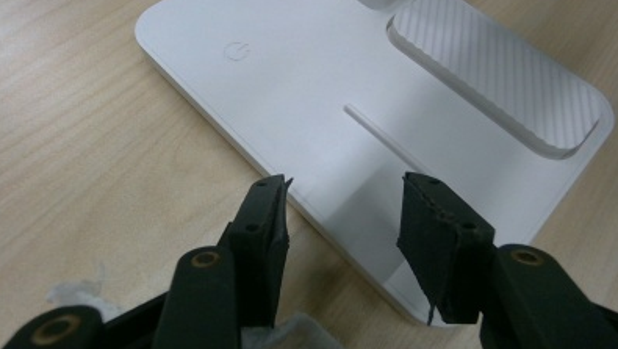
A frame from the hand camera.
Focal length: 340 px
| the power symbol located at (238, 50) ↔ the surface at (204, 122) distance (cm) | 3.3 |
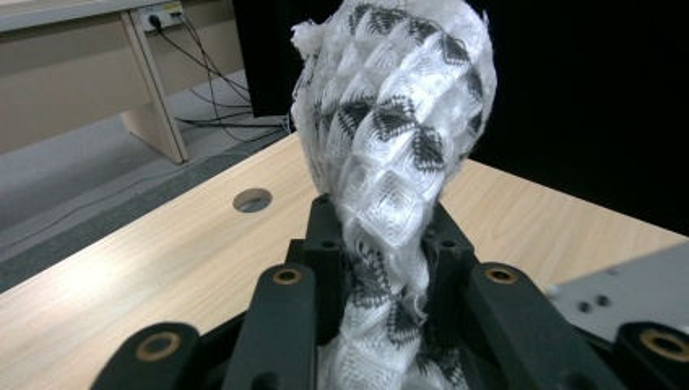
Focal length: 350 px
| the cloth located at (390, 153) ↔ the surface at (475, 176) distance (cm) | 42.4 |
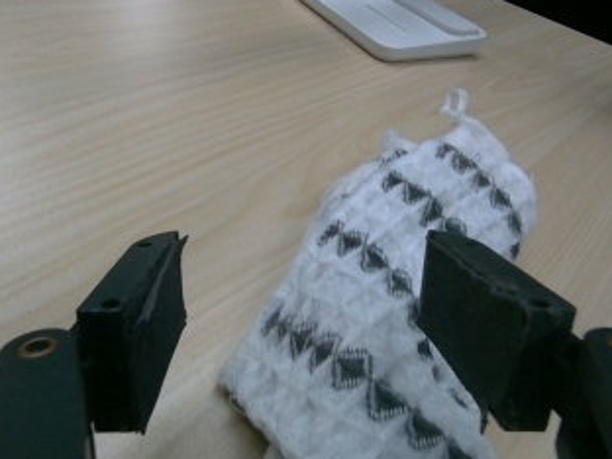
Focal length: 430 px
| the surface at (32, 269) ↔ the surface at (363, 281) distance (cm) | 11.2 |
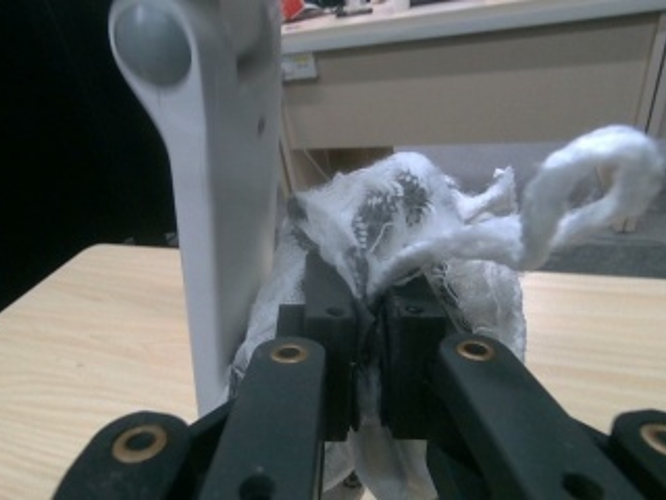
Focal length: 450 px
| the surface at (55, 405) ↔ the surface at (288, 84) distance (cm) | 141.2 |
